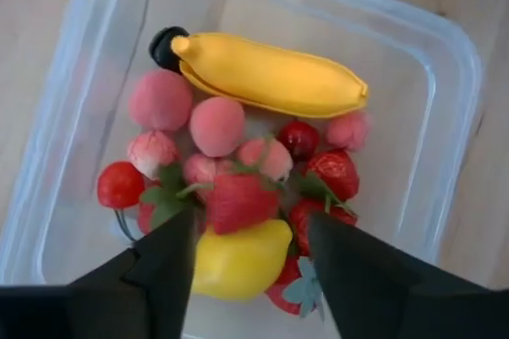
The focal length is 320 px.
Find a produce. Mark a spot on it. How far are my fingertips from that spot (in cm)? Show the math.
Where the fingertips would meet: at (254, 221), depth ≈ 11.0 cm
Produce: at (241, 184), depth ≈ 14.2 cm
Forward = object depth − fingertip depth = 14.2 − 11.0 = 3.2 cm
Right of the fingertips ≈ -0.2 cm
Down from the fingertips ≈ -1.1 cm
Total distance = √(forward² + right² + down²) = √(3.2² + (-0.2)² + (-1.1)²) = 3.4 cm
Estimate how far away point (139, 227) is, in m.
0.17
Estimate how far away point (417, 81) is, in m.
0.20
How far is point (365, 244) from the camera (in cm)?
7.8
